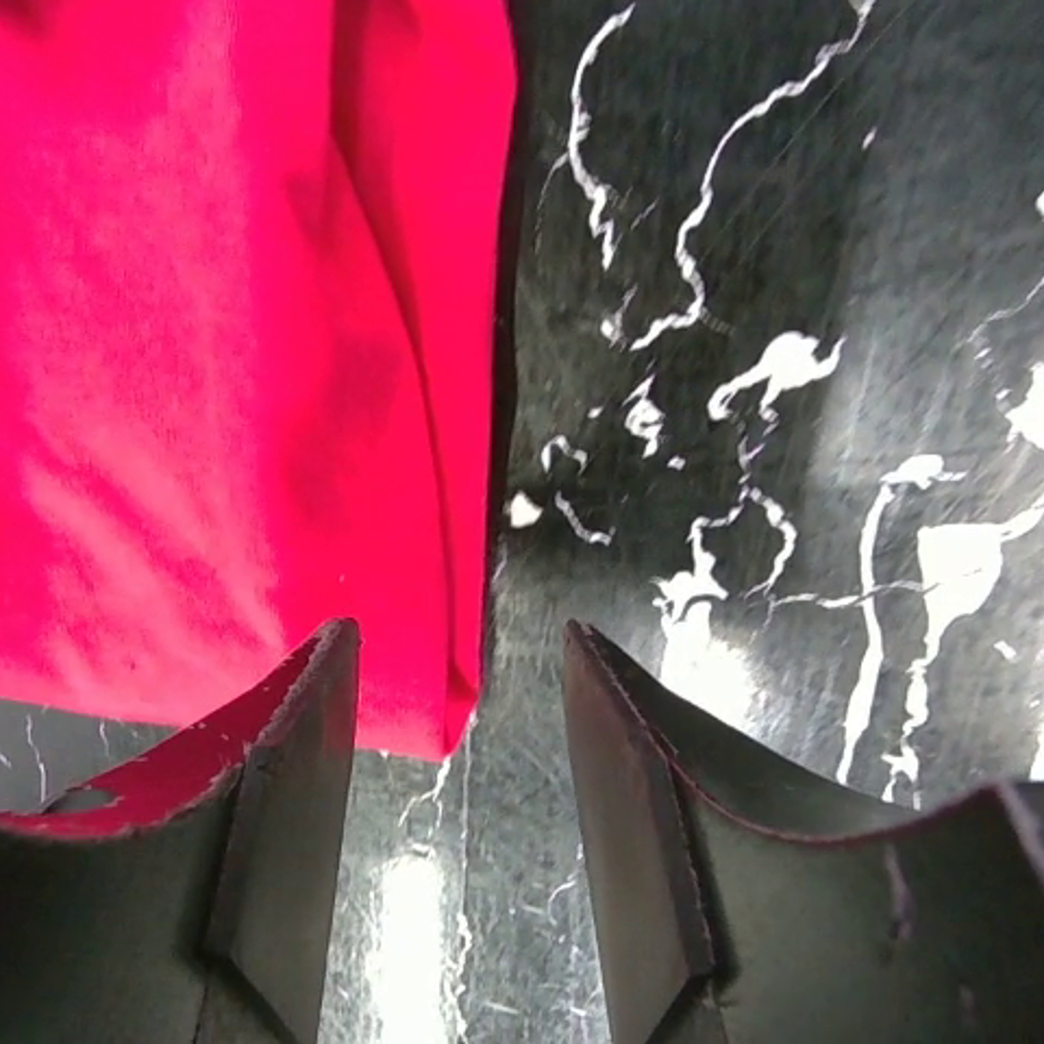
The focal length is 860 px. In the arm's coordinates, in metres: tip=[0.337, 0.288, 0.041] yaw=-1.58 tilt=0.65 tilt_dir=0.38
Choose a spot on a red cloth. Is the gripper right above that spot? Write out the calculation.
Red cloth: pixel (131, 272)
Going straight down, the gripper lands at: (495, 589)
Error right in the image ≈ -0.063 m
Error up in the image ≈ 0.062 m
Image right, in the arm's axes = (cos(yaw), sin(yaw)) = (cos(-1.58), sin(-1.58)) = (-0.009, -1.000)
Image up, in the arm's axes = (-sin(yaw), cos(yaw)) = (1.000, -0.009)
Move = error right × image right + error up × image up = -0.063 × (-0.009, -1.000) + 0.062 × (1.000, -0.009) = (0.063, 0.062) m
New position = tip + move = (0.337, 0.288) + (0.063, 0.062) = (0.400, 0.350) m
Length of the move = √(0.063² + 0.062²) = 0.088 m
Lined up (within 0.02 m)? 0.088 ≥ 0.02, so no
